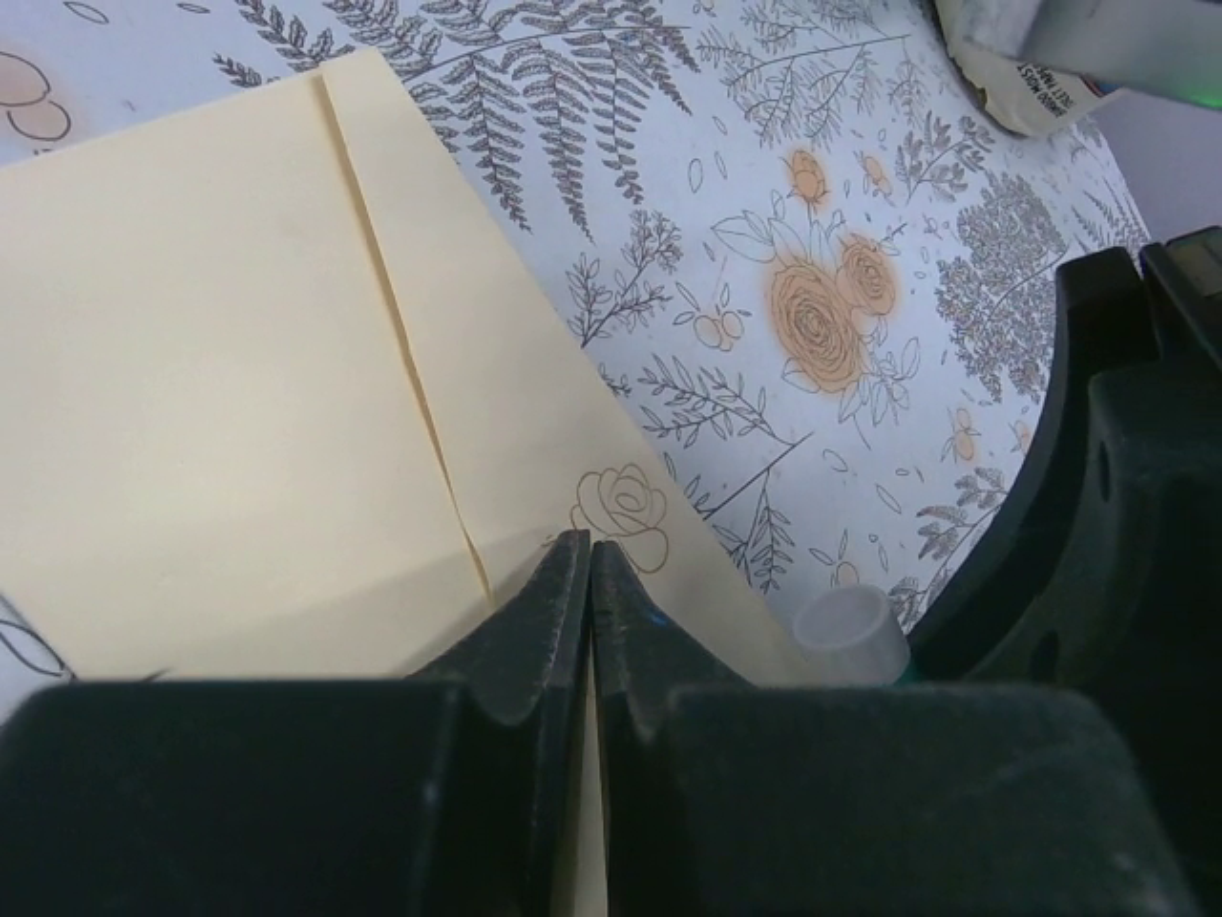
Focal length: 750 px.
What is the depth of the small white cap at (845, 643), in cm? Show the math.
Real size ≈ 1.8 cm
Opposite edges: (810, 659), (896, 621)
Apparent size = sqrt((896 - 810)^2 + (659 - 621)^2) = 94 px
Depth = focal length * real size / apparent size = 750 * 1.8 / 94 = 14.4 cm
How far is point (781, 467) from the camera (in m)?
0.201
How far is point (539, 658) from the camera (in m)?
0.086
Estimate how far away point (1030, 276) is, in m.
0.333
